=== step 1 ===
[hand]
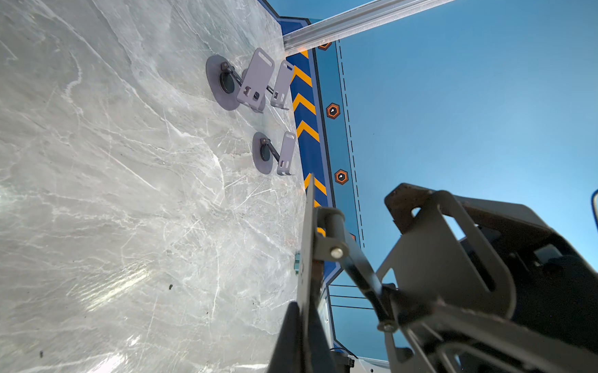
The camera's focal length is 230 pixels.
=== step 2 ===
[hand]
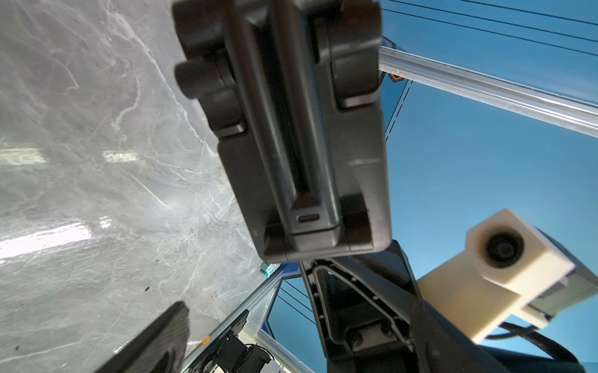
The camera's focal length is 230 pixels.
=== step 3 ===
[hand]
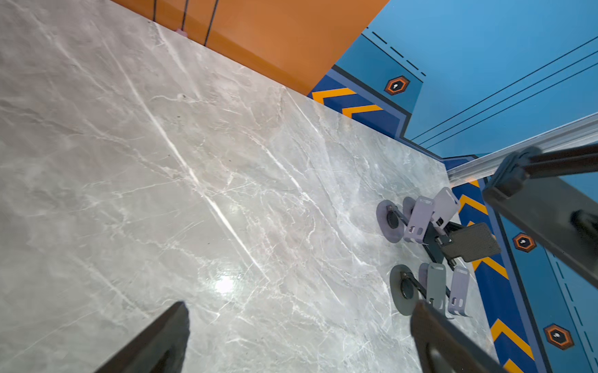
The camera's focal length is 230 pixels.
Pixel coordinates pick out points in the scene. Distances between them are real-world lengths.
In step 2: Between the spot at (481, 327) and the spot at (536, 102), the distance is 60.9 cm.
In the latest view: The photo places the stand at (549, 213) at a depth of 19.1 cm.
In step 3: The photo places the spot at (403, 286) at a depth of 42.9 cm.
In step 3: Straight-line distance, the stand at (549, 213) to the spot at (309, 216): 26.3 cm.
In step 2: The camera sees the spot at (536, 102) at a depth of 49.3 cm.
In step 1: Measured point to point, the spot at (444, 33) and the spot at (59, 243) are 78.8 cm apart.
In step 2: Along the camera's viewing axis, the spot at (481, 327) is 12.4 cm out.
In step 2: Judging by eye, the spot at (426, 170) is 63.1 cm from the camera.
